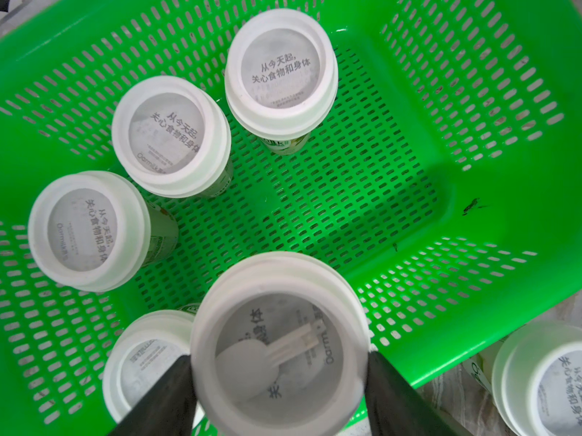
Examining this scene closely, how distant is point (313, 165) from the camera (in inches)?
8.81

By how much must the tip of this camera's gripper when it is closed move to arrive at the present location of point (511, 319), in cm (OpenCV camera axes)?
(11.0, -0.7, 2.8)

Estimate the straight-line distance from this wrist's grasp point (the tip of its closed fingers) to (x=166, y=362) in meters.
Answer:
0.09

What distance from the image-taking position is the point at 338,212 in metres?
0.22

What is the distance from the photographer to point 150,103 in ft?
0.47

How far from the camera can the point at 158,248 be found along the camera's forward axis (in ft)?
0.60

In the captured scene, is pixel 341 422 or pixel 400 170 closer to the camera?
pixel 341 422

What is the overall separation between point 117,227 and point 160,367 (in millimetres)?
83

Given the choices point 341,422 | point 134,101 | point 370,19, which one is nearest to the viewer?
point 341,422

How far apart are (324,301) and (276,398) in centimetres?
3.6

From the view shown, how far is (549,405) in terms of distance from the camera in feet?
0.47

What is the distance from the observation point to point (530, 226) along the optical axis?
0.15 metres

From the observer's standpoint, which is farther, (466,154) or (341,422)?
(466,154)

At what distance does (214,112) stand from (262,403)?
140mm

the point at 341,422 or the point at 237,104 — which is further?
the point at 237,104

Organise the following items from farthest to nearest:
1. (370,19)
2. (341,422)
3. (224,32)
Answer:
(370,19) → (224,32) → (341,422)

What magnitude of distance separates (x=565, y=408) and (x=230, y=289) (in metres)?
0.21

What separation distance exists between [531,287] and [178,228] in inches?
9.36

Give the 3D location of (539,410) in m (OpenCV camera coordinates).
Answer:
(0.138, 0.100, 0.140)

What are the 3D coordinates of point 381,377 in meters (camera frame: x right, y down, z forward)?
(0.028, 0.047, 0.078)

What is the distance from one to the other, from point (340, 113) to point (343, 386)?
20.6cm

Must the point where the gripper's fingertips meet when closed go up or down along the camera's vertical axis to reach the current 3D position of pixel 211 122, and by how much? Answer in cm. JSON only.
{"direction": "up", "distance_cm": 10.6}

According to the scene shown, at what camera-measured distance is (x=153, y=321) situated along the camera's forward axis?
143 millimetres

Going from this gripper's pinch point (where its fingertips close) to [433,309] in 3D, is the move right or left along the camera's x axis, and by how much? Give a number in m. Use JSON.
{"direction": "right", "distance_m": 0.086}

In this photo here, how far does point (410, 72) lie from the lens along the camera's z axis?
202 mm

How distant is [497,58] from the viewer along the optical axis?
15.4cm

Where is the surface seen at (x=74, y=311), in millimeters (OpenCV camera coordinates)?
(-165, 67, 176)
